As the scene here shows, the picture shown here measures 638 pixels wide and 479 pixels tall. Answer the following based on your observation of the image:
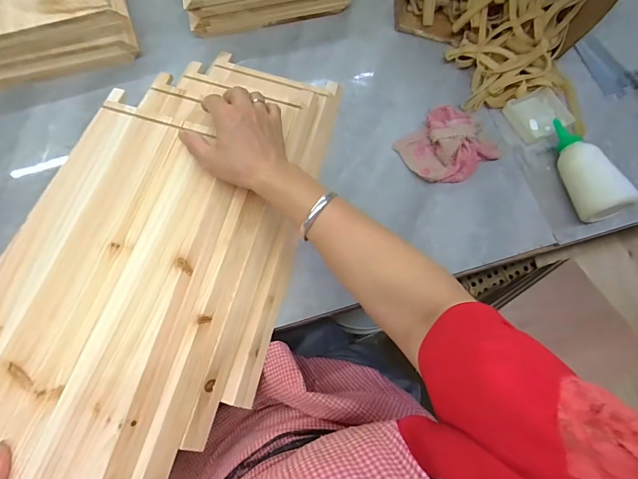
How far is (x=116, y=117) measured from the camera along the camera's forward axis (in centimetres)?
44.3

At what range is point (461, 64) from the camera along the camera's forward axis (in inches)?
21.81

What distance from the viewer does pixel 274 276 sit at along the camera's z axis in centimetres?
44.4

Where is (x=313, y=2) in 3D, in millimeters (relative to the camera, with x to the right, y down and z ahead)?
(-8, -367, 562)

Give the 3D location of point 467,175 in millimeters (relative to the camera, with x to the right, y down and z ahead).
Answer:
(202, -87, 494)

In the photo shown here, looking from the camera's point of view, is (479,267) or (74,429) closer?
(74,429)

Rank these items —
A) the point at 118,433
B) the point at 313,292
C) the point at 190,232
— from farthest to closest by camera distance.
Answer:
1. the point at 313,292
2. the point at 190,232
3. the point at 118,433

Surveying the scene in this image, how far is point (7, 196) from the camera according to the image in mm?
482

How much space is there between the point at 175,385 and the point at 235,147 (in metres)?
0.25

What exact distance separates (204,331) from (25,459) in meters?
0.18

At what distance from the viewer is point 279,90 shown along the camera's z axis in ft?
1.68

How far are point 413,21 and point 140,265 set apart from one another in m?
0.54

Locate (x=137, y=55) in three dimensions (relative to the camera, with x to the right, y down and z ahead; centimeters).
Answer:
(-27.3, -27.7, 54.6)

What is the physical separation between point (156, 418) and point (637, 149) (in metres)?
0.71

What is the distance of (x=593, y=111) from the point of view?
55.2 cm

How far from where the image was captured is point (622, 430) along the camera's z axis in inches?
6.57

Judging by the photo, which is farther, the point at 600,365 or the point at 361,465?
the point at 600,365

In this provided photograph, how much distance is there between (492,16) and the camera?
554 mm

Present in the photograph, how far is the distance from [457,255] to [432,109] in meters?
0.22

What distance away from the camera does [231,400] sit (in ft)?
1.30

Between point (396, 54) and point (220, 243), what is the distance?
408 millimetres

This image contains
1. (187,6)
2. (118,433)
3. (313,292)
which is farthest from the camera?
(187,6)

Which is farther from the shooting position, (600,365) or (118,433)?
(600,365)
